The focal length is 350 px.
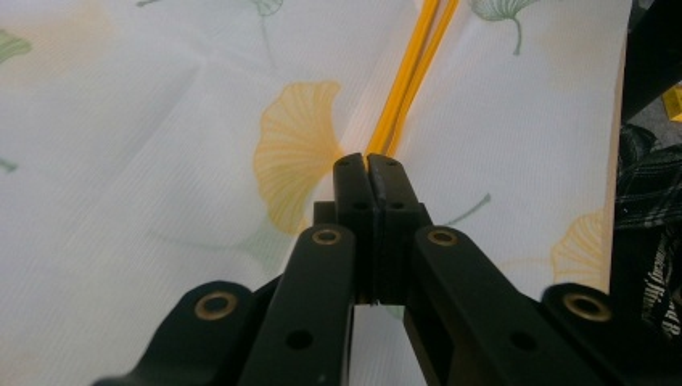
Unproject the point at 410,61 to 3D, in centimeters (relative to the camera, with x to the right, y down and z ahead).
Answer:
(3.2, -6.0, 15.9)

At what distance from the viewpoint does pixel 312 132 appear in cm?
13.9

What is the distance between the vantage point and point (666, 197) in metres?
0.210

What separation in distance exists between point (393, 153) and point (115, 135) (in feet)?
0.341

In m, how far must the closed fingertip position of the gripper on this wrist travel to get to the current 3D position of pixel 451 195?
0.043

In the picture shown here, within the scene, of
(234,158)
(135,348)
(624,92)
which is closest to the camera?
(135,348)

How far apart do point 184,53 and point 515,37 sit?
0.516 feet

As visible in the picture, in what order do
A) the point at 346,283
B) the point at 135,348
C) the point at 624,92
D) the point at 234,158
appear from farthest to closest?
the point at 624,92 → the point at 234,158 → the point at 135,348 → the point at 346,283

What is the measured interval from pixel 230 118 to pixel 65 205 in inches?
2.46

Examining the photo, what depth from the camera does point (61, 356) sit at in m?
0.101

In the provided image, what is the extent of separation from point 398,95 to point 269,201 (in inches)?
2.85

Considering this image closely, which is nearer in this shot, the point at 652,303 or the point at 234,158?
the point at 234,158

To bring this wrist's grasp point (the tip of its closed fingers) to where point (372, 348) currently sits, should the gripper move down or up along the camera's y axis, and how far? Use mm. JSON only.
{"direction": "down", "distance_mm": 48}

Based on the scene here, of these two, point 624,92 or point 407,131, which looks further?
point 624,92

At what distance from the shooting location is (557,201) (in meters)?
0.144

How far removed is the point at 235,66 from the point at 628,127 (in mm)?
318

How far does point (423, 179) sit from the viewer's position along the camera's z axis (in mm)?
139

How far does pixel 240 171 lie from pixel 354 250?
0.072m

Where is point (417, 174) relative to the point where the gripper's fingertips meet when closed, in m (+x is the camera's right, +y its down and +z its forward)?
(0.020, -0.009, 0.027)

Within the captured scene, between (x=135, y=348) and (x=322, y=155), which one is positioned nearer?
(x=135, y=348)

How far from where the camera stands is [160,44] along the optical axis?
141mm

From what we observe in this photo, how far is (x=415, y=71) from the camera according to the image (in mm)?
157

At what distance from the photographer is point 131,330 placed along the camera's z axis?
10.6 cm

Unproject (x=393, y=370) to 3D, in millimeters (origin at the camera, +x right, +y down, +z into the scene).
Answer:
(17, 57, 112)

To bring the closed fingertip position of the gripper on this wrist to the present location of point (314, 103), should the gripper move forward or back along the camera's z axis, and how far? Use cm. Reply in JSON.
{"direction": "forward", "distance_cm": 3.2}

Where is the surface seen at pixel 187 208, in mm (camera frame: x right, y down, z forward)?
(-53, 5, 121)

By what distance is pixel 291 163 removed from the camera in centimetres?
13.3
